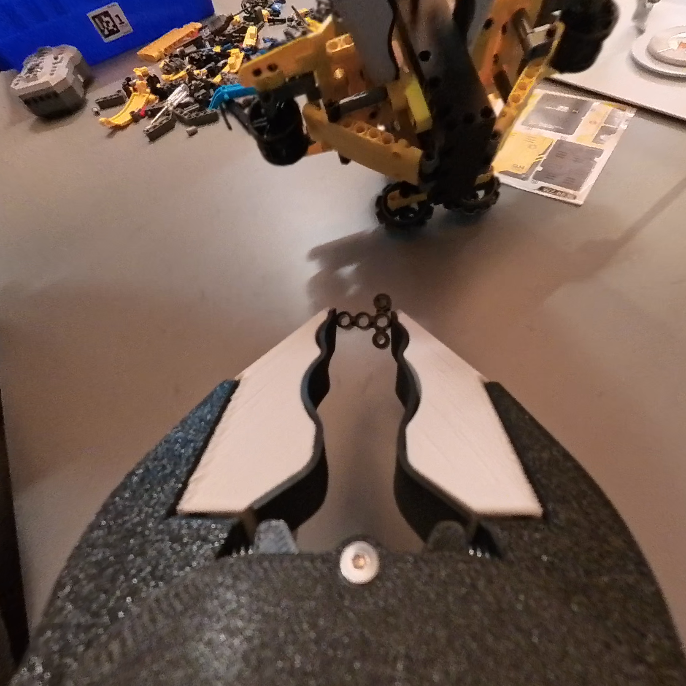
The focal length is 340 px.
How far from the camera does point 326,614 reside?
0.046 meters

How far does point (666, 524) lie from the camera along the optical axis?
0.443ft

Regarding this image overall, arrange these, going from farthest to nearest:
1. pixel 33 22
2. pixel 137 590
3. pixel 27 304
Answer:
pixel 33 22 > pixel 27 304 > pixel 137 590

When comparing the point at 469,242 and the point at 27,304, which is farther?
the point at 27,304

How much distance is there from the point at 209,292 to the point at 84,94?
0.403 metres

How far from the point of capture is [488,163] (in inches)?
7.07

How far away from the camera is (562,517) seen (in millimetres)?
59

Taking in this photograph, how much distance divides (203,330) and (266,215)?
0.110 meters

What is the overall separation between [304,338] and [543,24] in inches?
8.60

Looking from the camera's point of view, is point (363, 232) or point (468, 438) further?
point (363, 232)

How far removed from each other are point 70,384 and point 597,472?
12.12 inches

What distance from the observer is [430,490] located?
6.7 centimetres

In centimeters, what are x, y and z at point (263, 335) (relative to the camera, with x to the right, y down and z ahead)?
(-5.0, -0.5, 22.4)

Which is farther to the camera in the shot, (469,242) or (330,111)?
(469,242)

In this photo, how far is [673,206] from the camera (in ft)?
0.688

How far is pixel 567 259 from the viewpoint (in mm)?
207

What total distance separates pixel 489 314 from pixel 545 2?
16.0cm

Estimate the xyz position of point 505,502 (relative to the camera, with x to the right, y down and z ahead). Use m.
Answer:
(0.031, 0.030, 0.062)

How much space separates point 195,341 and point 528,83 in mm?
243

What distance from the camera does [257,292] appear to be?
0.243 meters

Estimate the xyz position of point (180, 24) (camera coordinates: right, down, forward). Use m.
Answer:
(-0.225, -0.447, 0.499)

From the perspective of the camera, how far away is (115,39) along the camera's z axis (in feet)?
1.573

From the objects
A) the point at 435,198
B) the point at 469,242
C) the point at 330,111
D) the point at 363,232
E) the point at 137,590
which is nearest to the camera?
the point at 137,590
